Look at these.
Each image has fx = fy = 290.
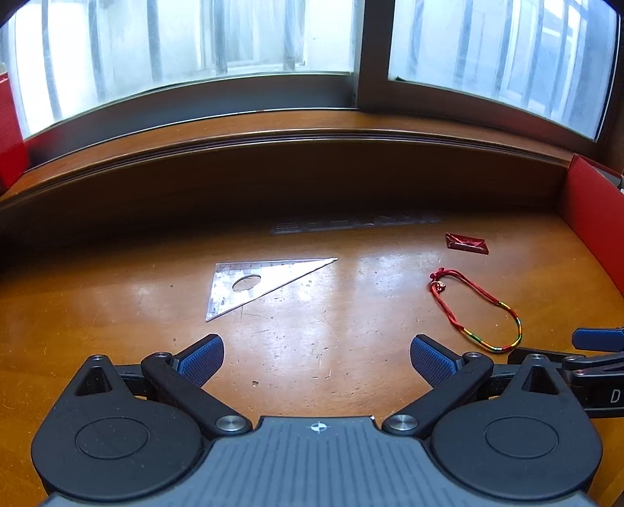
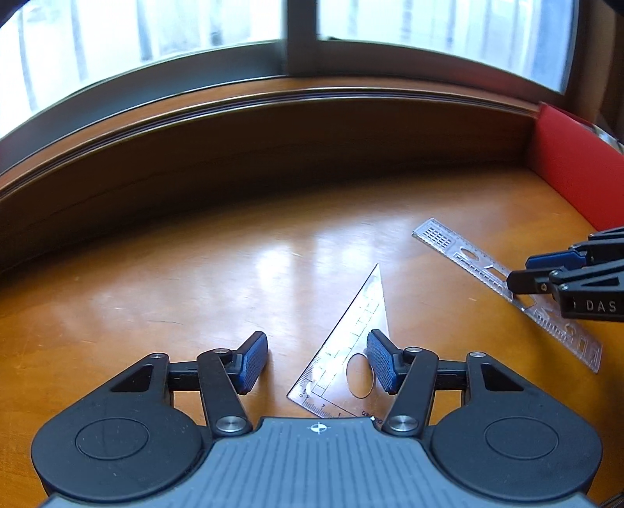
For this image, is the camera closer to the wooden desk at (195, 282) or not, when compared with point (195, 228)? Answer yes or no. yes
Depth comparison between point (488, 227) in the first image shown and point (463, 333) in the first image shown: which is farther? Farther: point (488, 227) in the first image shown
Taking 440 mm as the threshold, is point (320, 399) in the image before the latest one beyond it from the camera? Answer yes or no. no
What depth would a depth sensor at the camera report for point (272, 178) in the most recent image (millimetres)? 279 mm or so.
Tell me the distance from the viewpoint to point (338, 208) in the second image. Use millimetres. Its depth is about 262 mm.
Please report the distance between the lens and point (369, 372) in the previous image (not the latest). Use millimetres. Point (369, 372) in the previous image (not the latest) sits about 197 mm away.
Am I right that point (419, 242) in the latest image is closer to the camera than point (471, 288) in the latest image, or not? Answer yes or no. no
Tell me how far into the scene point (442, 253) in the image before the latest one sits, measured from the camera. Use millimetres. It's roughly 293 mm from the lens.
